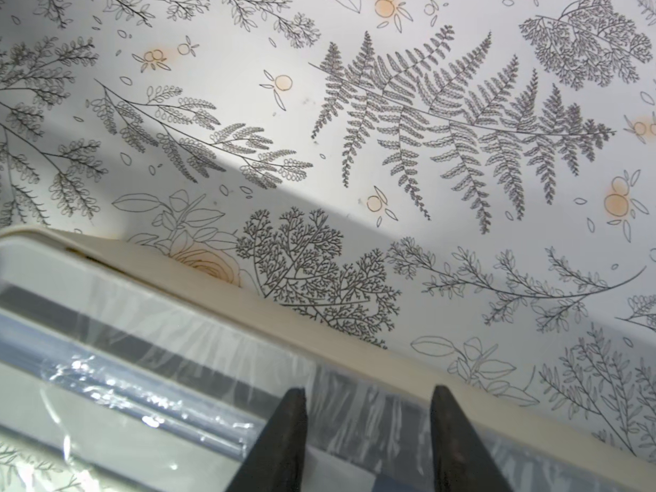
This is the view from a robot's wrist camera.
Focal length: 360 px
To line the hand up with the plastic wrap near (111, 375), how far left or right, and how far up or down? Use a full sentence.
The alignment correction needed for the plastic wrap near (111, 375) in the gripper's own frame is 2.7 inches left and 0.2 inches up.
